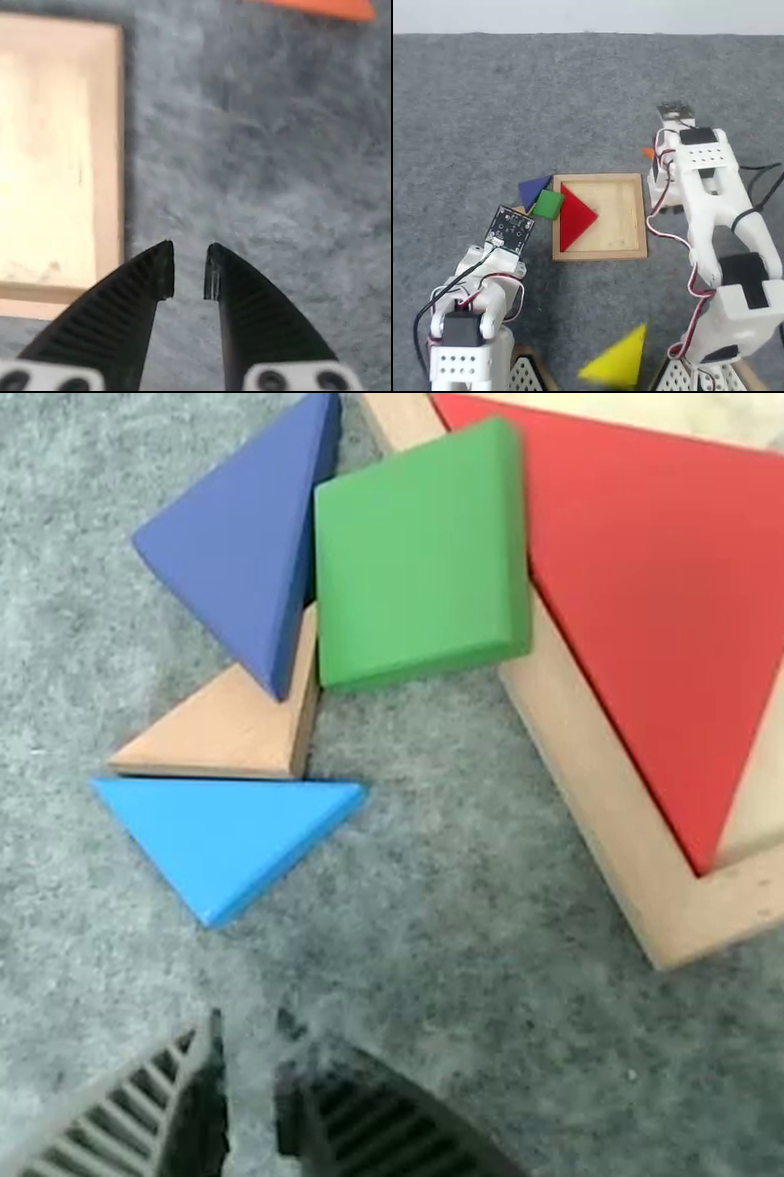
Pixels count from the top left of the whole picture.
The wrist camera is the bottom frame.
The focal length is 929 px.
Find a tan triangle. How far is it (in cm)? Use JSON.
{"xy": [235, 723], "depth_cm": 16.1}
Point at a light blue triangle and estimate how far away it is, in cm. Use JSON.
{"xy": [228, 837], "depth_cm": 15.7}
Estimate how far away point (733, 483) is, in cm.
14.8
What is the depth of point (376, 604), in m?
0.156
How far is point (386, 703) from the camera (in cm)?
16.5
